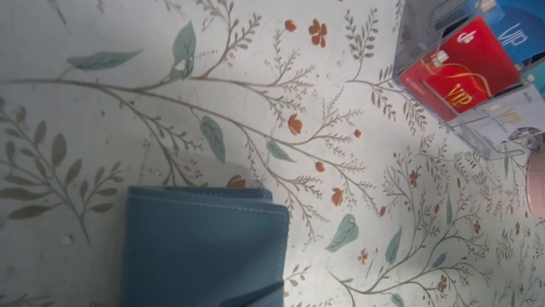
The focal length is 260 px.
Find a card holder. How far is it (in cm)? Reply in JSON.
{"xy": [194, 259], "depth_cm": 9.9}
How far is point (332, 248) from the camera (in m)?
0.17
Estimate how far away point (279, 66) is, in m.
0.15
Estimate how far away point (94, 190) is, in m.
0.10
